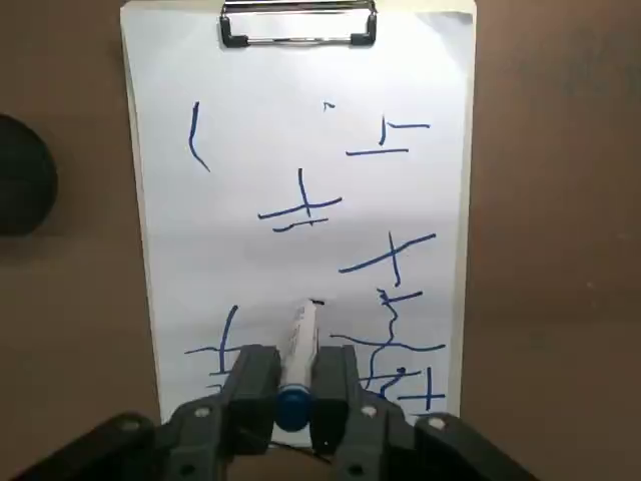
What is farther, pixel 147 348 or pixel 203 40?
pixel 147 348

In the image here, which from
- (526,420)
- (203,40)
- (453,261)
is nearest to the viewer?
(203,40)

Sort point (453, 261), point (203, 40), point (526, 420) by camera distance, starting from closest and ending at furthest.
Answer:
1. point (203, 40)
2. point (453, 261)
3. point (526, 420)

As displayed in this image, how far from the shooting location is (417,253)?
26.7 centimetres

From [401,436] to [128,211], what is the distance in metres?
0.235

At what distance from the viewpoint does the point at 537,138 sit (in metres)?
0.255

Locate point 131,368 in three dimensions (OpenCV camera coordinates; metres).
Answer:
(-0.141, 0.091, 0.282)

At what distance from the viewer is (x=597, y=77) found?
0.815 ft

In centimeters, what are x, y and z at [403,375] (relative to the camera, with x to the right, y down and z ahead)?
(5.8, 9.5, 28.2)

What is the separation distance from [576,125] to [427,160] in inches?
3.98

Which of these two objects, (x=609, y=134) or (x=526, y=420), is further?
(x=526, y=420)

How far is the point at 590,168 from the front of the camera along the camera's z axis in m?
0.258

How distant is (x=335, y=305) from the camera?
27.2 centimetres

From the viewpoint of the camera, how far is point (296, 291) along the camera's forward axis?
0.270 meters

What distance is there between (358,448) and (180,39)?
25.2 cm

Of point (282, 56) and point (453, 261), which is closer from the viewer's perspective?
point (282, 56)

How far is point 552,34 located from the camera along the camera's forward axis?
0.799 ft

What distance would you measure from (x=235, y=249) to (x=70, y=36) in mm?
170

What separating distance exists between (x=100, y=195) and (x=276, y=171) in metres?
0.121

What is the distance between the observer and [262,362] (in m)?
0.133

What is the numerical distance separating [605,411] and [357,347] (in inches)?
7.73

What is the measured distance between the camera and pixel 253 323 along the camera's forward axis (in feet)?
0.900

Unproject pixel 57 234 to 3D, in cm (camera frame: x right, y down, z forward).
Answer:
(-18.4, -0.7, 26.5)
